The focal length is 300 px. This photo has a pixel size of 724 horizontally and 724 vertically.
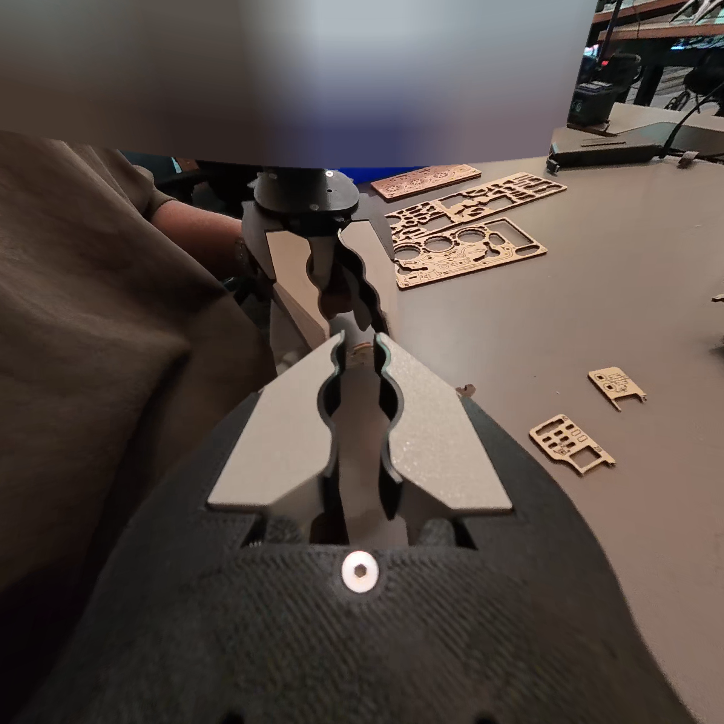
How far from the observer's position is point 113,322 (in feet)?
0.549

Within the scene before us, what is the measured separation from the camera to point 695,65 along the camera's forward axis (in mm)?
1369

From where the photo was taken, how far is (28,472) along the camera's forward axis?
4.36 inches

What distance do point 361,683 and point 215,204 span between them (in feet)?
4.333

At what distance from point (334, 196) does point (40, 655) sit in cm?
26.0

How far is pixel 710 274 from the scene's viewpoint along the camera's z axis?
27.1 centimetres

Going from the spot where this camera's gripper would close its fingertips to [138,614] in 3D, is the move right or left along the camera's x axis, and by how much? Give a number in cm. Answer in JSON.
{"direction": "left", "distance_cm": 3.5}

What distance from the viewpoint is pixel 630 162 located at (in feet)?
1.476

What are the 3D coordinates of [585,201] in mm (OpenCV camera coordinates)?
(291, -209, 396)

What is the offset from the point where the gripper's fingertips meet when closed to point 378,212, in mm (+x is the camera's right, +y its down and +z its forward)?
(12, -92, 63)

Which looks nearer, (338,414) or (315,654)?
(315,654)

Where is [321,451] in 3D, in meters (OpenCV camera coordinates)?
(-0.010, 0.022, 0.075)

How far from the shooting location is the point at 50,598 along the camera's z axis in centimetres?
11.1

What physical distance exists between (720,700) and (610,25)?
2.582 metres

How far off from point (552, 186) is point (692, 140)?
0.260m

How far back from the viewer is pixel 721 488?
0.532ft

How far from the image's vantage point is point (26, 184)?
14.9 cm

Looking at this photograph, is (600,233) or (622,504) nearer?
(622,504)

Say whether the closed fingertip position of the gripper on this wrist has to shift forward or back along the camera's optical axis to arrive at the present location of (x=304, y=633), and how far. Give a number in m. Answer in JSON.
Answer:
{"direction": "back", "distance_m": 0.109}

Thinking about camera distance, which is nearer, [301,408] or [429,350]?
[301,408]

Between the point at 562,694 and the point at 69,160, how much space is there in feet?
0.883

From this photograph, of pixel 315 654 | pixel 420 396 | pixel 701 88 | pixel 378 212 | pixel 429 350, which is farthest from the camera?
pixel 701 88

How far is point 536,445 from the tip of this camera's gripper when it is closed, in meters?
0.135

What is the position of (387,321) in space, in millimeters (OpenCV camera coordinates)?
(14, -23, 169)

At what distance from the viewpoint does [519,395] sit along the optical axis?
21.9cm

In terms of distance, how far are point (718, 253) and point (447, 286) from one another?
0.251m

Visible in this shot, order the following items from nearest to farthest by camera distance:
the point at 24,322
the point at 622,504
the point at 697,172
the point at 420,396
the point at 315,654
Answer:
the point at 315,654
the point at 420,396
the point at 24,322
the point at 622,504
the point at 697,172
